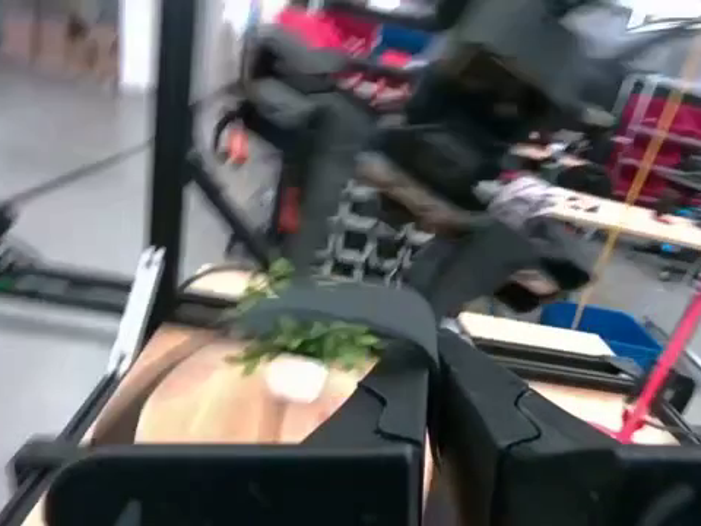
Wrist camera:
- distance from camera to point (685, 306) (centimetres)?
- I'd estimate 326.9 centimetres.
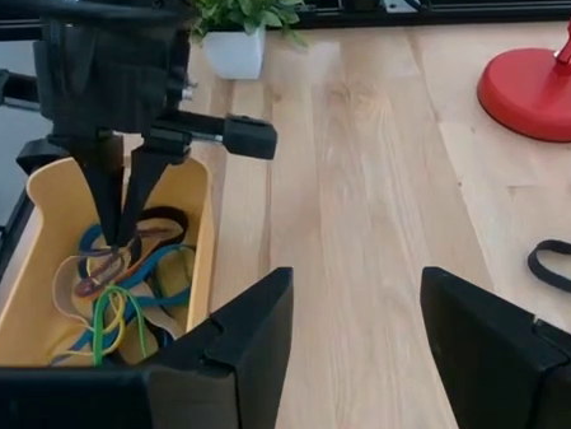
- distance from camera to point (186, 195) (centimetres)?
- I'd estimate 35.7 centimetres.
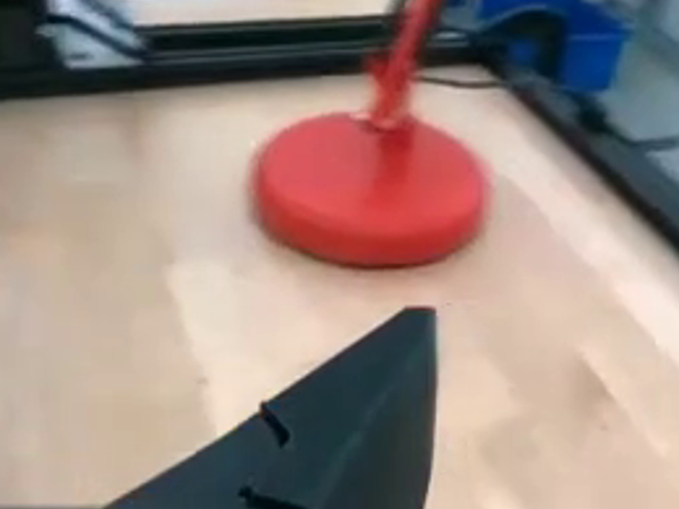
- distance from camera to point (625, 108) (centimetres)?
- I'd estimate 245.1 centimetres.
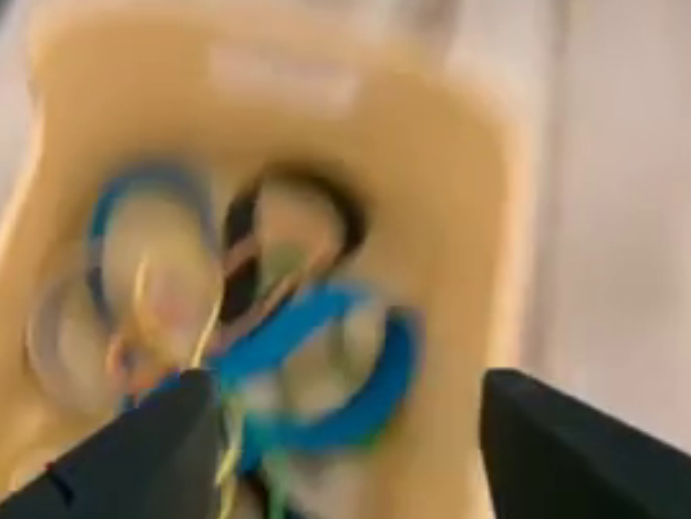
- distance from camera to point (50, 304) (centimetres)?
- I'd estimate 25.8 centimetres.
